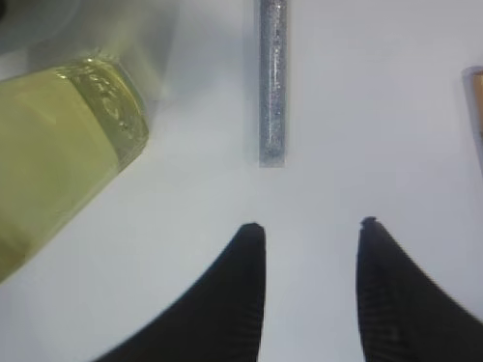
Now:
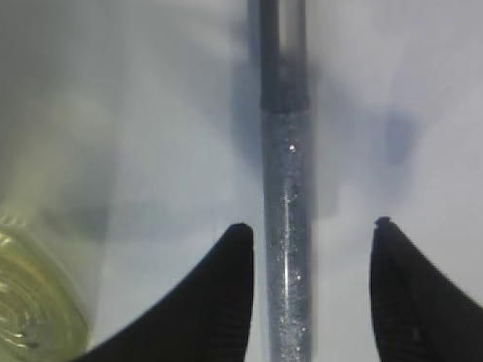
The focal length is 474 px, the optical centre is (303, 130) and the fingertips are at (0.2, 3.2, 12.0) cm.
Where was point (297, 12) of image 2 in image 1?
out of view
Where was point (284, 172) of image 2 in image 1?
[272, 22]
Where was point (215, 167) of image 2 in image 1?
[231, 25]
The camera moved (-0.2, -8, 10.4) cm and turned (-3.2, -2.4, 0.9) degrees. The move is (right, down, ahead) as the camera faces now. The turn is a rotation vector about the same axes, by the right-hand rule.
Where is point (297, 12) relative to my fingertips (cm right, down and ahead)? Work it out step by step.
Match in image 1: out of view, so can't triangulate
Depth by eye ≈ 11.8 cm
Right of the camera = (x - centre x) * depth / focal length = (297 - 303) * 11.8 / 474 = -0.1 cm
Down from the camera = (y - centre y) * depth / focal length = (12 - 130) * 11.8 / 474 = -2.9 cm
Offset = (right, down, depth) - fingertips = (-0.1, -2.9, 11.8) - (0.2, 3.2, 12.0) = (-0.3, -6.1, -0.2) cm
Between the fingers? no
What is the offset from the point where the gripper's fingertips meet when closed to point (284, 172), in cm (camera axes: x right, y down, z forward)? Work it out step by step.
Match in image 1: (272, 22)
Lens distortion: small
Without the rotation = (272, 22) rotated by (3.2, 2.4, -0.9) degrees = (290, -6)
Disparity in y = -6 - 172 = -178 px
Pixels from centre = -6 - 130 = -136 px
Depth = (focal length * move down - pixels from centre * move ahead) / disparity = (474 * (-8) - (-136) * 10.4) / (-178) = (-3792 - (-1414.4)) / (-178) = -2377.6 / (-178) = 13.4 cm
Right of the camera = (x - centre x) * depth / focal length = (284 - 303) * 13.4 / 474 = -0.5 cm
Down from the camera = (y - centre y) * depth / focal length = (172 - 130) * 13.4 / 474 = 1.2 cm
Offset = (right, down, depth) - fingertips = (-0.5, 1.2, 13.4) - (0.2, 3.2, 12.0) = (-0.7, -2.0, 1.4) cm
Between the fingers? no
